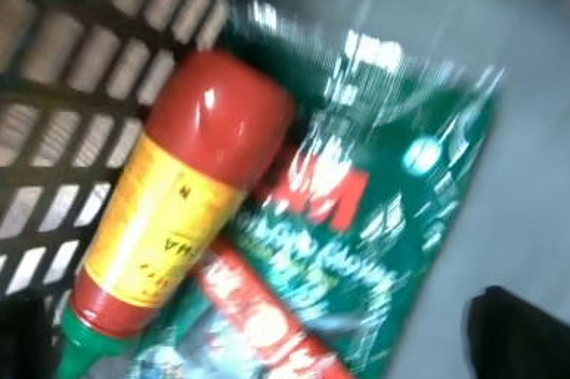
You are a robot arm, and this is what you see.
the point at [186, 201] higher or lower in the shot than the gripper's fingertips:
higher
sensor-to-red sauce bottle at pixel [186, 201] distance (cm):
21.7
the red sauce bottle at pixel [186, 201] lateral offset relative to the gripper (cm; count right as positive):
-3.6
